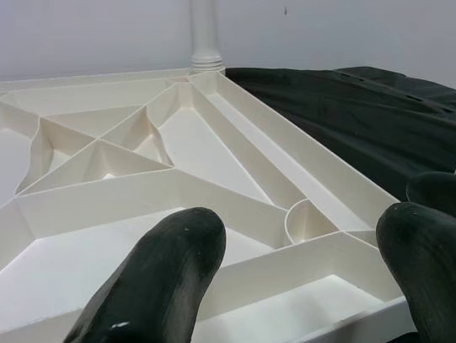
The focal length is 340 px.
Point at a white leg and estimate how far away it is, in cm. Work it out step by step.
Pixel: (206, 58)
Endpoints: (192, 35), (217, 35)
Span in pixels = 217 - 192 = 25 px
Real span ≈ 3.4 cm
Distance from the camera = focal length * real span / span in pixels = 340 * 3.4 / 25 = 46.2 cm
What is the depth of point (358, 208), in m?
0.22
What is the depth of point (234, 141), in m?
0.31
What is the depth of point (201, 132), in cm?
34.8
